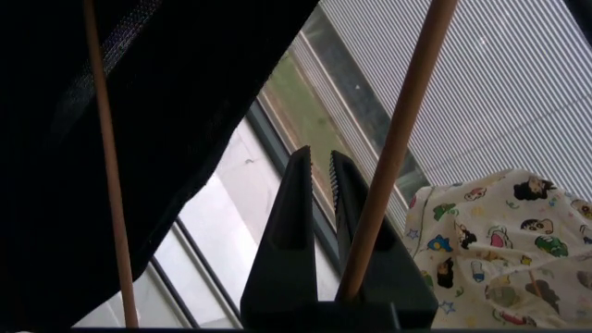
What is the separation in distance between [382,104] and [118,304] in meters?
1.120

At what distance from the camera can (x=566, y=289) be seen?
0.464 metres

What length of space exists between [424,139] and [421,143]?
0.021m

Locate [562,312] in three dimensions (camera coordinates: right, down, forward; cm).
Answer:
(41.1, 22.4, 44.9)

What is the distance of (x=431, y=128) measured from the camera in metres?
1.115

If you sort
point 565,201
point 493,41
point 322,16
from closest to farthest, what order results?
point 565,201
point 493,41
point 322,16

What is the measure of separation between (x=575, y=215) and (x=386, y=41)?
2.861ft

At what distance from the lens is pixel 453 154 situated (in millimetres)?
1134

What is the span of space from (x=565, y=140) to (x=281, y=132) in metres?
1.082

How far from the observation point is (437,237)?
60.1cm

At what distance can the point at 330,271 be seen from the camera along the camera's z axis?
1.403 meters

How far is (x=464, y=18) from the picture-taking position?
983 mm

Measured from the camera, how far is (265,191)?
1344mm

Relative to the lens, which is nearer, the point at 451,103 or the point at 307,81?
the point at 451,103

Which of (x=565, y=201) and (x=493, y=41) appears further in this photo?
(x=493, y=41)

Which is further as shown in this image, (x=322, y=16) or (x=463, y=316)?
(x=322, y=16)

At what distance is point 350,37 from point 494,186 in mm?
847

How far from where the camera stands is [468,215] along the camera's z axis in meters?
0.583

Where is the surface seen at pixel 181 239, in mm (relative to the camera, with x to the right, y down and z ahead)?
(-371, 243, 988)

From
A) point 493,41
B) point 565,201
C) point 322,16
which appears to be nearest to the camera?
point 565,201

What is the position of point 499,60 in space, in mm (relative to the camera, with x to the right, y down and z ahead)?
(686, -349, 982)

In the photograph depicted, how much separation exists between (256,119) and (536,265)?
1.180 metres

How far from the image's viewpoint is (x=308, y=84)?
134.2 cm
